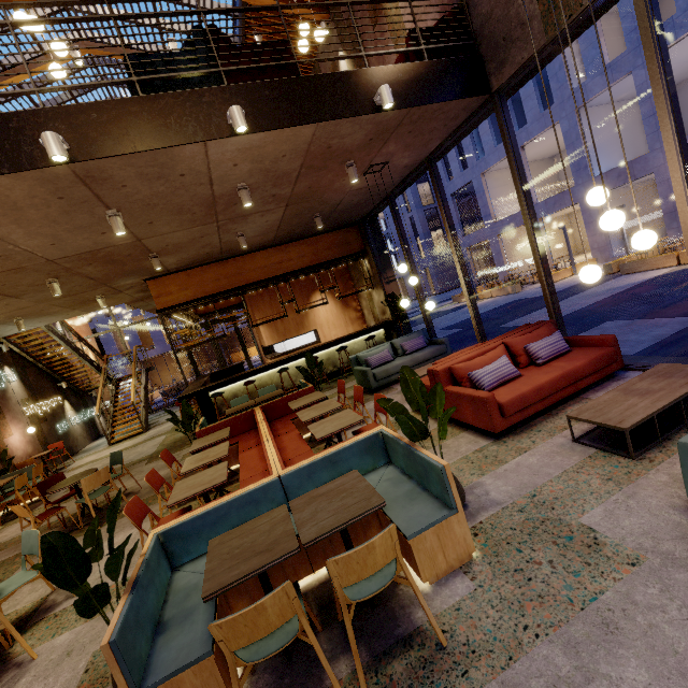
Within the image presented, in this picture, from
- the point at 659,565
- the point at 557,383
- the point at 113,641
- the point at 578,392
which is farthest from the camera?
the point at 578,392

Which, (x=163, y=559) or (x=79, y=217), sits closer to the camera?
(x=163, y=559)

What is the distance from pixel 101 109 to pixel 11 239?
8.67ft

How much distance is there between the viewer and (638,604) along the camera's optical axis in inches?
78.8

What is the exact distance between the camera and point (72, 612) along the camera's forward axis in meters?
3.68

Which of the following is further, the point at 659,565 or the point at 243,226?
the point at 243,226

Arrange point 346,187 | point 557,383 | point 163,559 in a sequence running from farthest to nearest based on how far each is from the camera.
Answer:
point 346,187 > point 557,383 > point 163,559

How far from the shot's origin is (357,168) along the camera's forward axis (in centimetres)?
669

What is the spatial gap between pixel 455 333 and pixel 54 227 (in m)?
12.9

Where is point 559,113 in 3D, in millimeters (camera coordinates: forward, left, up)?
(20578, -12893, 13794)

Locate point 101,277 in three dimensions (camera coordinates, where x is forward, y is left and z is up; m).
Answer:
(8.19, 5.77, 1.57)

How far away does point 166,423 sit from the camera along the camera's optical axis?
13.5 meters

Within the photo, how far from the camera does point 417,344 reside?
887 centimetres

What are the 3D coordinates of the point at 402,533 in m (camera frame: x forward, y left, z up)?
(2.59, -0.44, -1.43)

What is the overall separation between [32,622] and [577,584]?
531 centimetres

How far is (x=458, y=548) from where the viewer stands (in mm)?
2646

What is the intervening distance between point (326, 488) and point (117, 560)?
5.03ft

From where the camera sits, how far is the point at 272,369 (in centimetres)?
1076

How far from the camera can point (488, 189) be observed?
27688 mm

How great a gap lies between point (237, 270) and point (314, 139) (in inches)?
239

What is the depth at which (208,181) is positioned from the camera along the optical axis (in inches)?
206

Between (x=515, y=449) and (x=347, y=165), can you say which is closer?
(x=515, y=449)

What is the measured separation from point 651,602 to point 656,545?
0.47m
